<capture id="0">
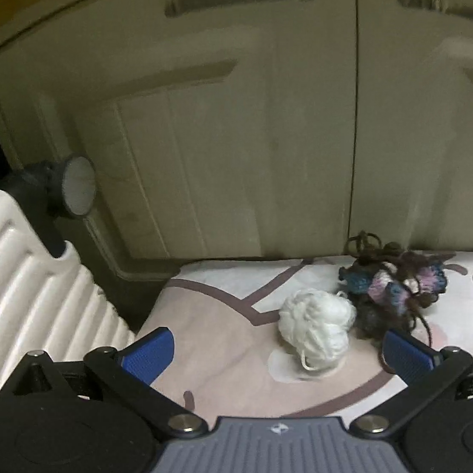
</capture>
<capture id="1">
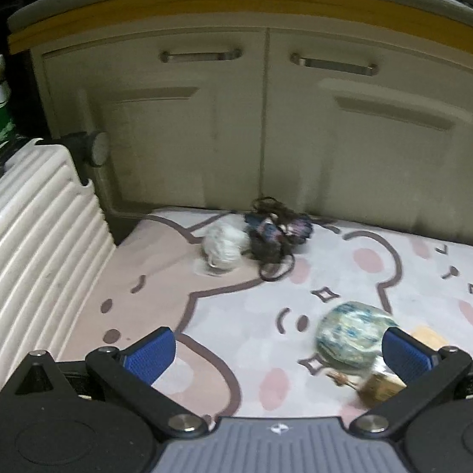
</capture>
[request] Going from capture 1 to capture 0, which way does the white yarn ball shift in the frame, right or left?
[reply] right
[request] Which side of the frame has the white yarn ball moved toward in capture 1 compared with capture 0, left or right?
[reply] left
